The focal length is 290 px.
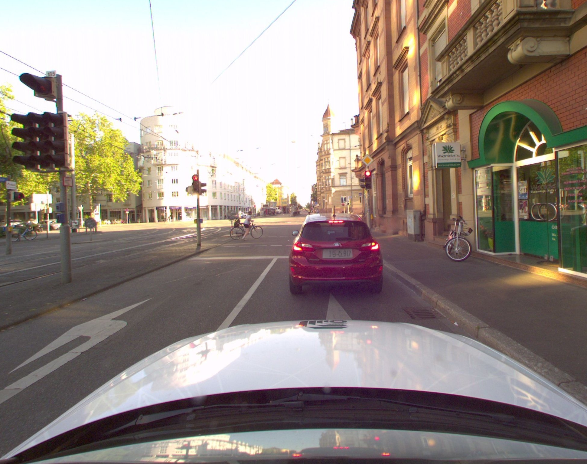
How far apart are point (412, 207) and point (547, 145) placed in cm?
825

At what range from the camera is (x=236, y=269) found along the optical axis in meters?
7.97

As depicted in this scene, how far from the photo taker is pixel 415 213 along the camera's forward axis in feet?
37.9

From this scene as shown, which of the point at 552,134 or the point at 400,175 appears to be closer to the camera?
the point at 552,134

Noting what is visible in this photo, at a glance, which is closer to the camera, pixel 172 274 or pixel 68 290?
pixel 68 290

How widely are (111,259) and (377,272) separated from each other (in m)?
9.13

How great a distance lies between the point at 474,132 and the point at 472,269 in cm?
377

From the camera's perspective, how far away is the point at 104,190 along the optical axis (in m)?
63.5

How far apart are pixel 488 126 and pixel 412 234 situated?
237 inches

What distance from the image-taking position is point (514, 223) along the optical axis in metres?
6.86

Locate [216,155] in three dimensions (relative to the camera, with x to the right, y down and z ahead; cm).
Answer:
(-1789, -1803, 7035)

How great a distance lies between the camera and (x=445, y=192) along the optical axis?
10.3 m

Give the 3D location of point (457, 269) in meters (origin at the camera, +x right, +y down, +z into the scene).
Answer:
(3.76, 0.83, 6.47)

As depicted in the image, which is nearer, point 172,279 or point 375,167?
point 172,279

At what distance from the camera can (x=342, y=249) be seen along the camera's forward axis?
4919 millimetres

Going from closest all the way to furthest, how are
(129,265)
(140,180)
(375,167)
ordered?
(129,265) < (375,167) < (140,180)

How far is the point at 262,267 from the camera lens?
8.10 metres

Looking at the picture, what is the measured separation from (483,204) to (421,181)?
411 cm

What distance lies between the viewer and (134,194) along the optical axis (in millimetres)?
73141

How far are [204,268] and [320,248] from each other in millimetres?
4388

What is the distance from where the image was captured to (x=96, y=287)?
6.26 meters

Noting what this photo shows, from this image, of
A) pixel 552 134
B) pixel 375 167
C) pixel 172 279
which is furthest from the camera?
pixel 375 167

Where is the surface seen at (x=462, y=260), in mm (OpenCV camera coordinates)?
(4359, 727, 7238)
